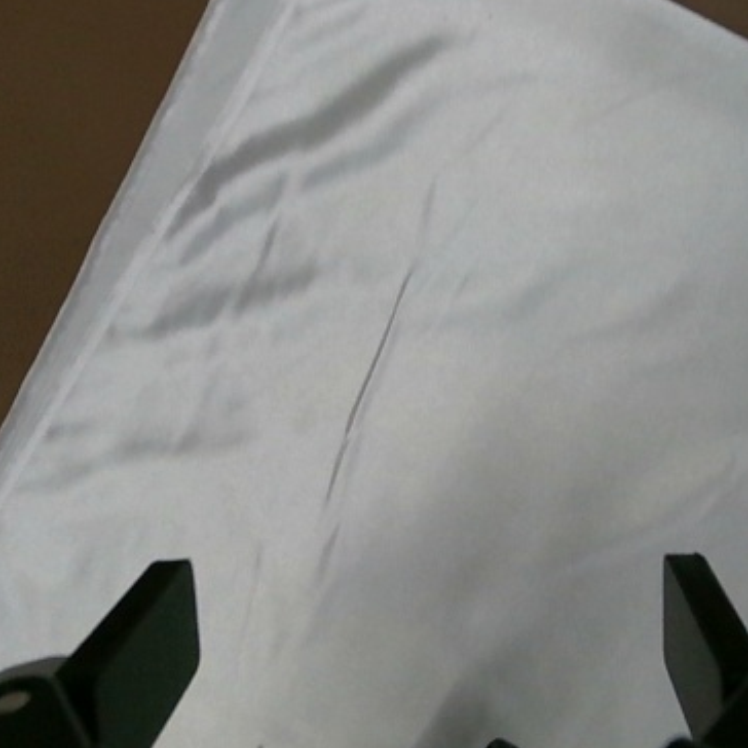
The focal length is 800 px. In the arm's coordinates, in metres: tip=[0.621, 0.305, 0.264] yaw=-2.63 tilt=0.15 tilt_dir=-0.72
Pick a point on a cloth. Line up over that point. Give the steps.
Cloth: at (605, 294)
Going straight down, the gripper lands at: (483, 397)
Gap right in the picture ~ 0.066 m
Gap up in the picture ~ 0.055 m
Picture right, in the arm's axes = (cos(yaw), sin(yaw)) = (cos(-2.63), sin(-2.63)) = (-0.872, -0.490)
Picture up, in the arm's axes = (-sin(yaw), cos(yaw)) = (0.490, -0.872)
Move = gap right * picture right + gap up * picture up = 0.066 * (-0.872, -0.490) + 0.055 * (0.490, -0.872) = (-0.031, -0.080) m
Target = tip + move = (0.621, 0.305) + (-0.031, -0.080) = (0.590, 0.225) m
Length of the move = sqrt((-0.031)**2 + (-0.080)**2) = 0.086 m
Lined up to begin with (within 0.02 m)? 0.086 >= 0.02, so no
